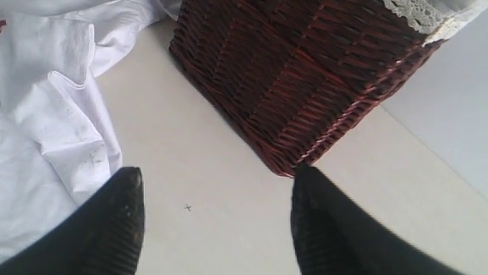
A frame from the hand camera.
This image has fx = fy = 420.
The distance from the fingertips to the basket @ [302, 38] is 33 cm.
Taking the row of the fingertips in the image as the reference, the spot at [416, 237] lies below it.
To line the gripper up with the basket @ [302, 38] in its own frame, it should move 9 cm to the right and 4 cm down.
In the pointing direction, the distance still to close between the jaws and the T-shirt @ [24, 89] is 36 cm.
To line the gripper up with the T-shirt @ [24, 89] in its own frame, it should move 22 cm to the left and 11 cm down.
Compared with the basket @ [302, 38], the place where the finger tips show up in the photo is lower.
